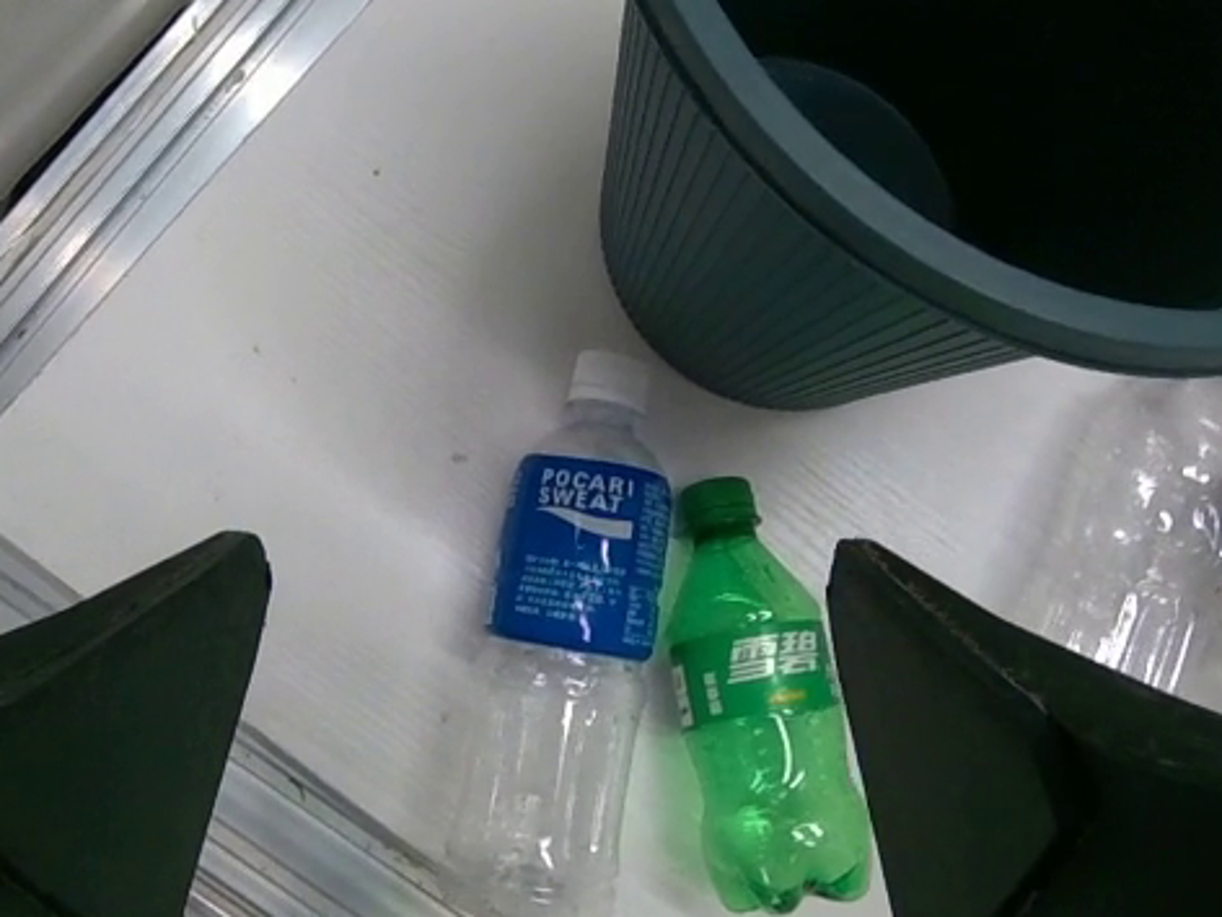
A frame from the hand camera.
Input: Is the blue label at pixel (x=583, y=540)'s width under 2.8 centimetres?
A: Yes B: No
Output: B
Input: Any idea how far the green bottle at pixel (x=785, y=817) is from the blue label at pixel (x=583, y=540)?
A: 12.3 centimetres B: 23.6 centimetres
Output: A
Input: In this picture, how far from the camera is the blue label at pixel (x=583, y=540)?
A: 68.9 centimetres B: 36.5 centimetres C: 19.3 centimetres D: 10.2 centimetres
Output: B
